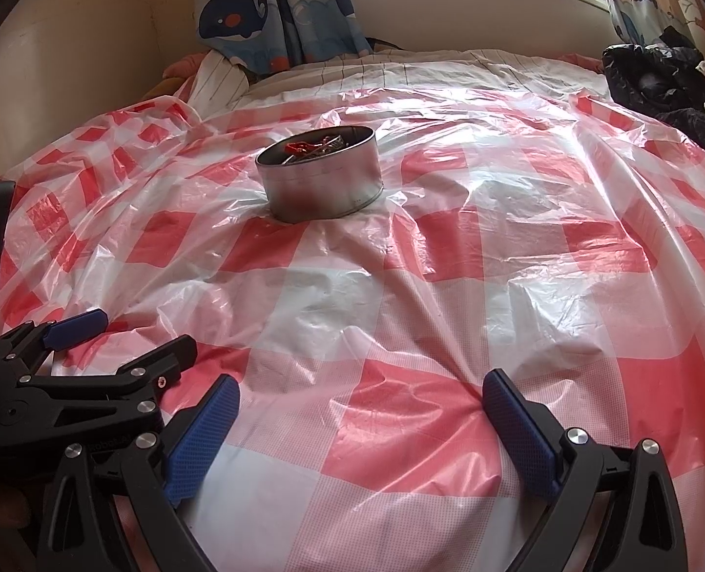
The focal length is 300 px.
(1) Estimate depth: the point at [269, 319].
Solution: about 15.1 centimetres
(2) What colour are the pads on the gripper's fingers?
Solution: Dark blue
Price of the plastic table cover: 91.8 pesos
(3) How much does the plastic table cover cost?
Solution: The plastic table cover costs 91.8 pesos.
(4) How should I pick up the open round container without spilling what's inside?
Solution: Grip it gently by its sides and keep it upright, since the top is open.
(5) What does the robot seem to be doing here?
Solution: It seems to be getting ready to reach for the round metal tin or the small items in it.
